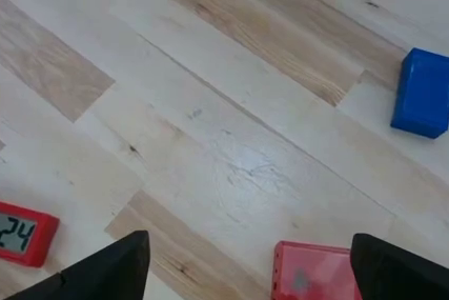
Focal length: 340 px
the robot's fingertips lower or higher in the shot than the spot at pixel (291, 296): Higher.
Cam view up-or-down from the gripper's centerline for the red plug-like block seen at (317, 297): Down.
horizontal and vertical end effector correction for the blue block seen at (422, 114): 132 millimetres to the right, 20 millimetres up.
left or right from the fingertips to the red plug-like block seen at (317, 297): Right.
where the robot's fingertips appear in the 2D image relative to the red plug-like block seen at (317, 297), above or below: Above.
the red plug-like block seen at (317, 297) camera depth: 196 millimetres.
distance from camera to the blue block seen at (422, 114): 241 millimetres.
